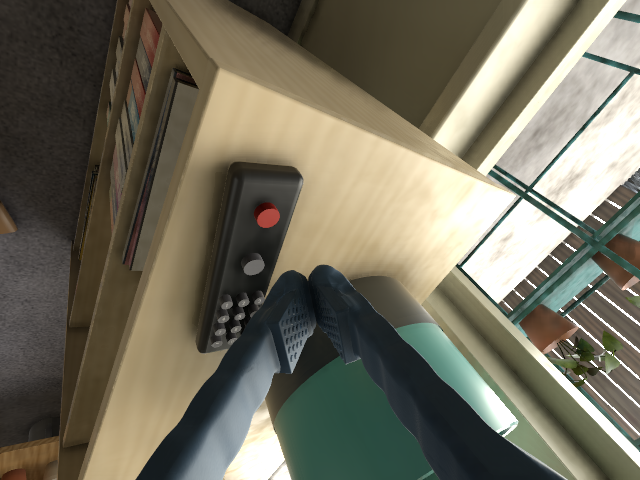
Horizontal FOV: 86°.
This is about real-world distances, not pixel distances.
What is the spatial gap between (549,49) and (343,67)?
0.390 m

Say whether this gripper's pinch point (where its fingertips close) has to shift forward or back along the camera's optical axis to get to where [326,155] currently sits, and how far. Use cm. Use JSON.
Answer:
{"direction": "forward", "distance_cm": 4.8}

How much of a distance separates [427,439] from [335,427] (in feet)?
0.602

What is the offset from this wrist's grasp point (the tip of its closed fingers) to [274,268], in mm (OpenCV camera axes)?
(-29, -7, 74)

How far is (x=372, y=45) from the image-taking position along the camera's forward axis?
66.9 cm

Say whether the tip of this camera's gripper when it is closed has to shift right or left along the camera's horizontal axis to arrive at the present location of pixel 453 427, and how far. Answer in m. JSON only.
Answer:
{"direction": "right", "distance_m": 0.035}

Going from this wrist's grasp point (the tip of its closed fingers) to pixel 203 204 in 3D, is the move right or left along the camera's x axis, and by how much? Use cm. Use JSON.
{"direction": "left", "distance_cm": 6.6}

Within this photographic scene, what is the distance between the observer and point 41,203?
92.4 cm

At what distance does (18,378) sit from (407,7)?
1.730m

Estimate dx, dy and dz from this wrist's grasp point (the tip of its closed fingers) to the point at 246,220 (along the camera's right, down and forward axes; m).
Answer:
(-0.040, -0.040, 0.030)

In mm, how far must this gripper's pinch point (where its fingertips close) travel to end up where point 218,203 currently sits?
85

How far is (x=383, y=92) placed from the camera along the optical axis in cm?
63.3

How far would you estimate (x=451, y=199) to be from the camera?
318 millimetres

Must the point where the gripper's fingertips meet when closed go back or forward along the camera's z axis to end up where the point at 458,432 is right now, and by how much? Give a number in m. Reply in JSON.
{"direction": "back", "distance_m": 0.097}

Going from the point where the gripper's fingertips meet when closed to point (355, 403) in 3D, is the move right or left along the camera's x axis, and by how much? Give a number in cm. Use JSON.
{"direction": "right", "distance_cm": 3.0}

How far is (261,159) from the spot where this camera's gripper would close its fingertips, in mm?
87

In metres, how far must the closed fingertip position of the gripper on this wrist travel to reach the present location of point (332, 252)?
0.119

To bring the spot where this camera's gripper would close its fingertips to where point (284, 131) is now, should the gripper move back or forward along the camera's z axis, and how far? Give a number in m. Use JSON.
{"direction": "forward", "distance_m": 0.023}

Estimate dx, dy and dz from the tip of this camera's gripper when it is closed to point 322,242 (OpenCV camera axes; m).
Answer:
(0.006, -0.026, 0.103)

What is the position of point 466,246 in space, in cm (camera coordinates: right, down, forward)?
(16.8, 0.7, 39.3)
